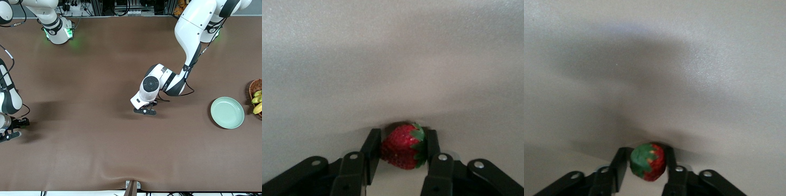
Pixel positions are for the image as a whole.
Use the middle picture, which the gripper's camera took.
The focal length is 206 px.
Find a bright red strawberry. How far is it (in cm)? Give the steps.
Position in the image: (399, 149)
Edges: (380, 146), (426, 146)
Apparent size = 426 − 380 = 46 px
Physical size ≈ 3.2 cm
Distance from the camera = focal length × physical size ÷ apparent size = 206 × 3.2 ÷ 46 = 14.3 cm
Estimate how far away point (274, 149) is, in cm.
15.8
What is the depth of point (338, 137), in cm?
15.8
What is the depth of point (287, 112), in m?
0.152
